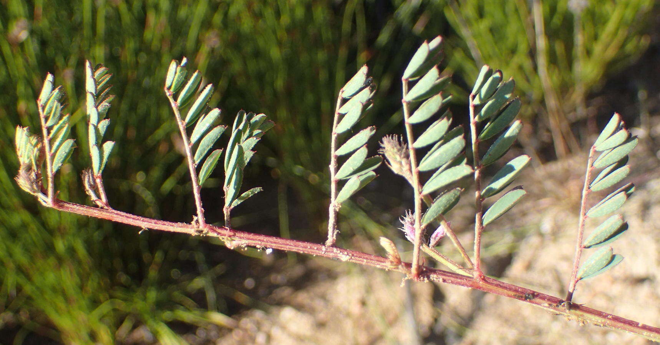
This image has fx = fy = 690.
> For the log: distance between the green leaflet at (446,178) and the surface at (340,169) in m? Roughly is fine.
0.02 m
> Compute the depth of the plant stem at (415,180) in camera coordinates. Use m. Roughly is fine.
0.11 m
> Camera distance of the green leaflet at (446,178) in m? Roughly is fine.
0.11 m
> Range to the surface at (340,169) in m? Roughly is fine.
0.12 m
